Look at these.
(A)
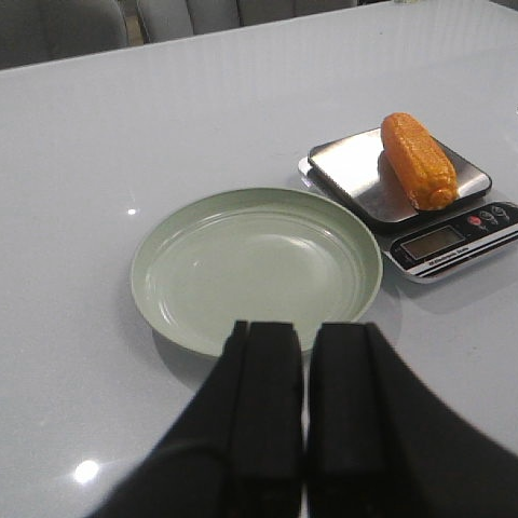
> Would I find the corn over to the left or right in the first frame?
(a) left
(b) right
(b)
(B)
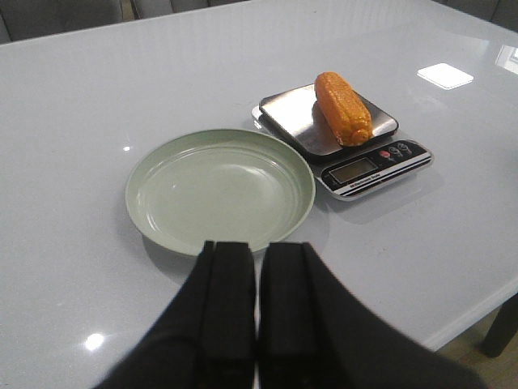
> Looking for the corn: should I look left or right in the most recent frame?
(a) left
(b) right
(b)
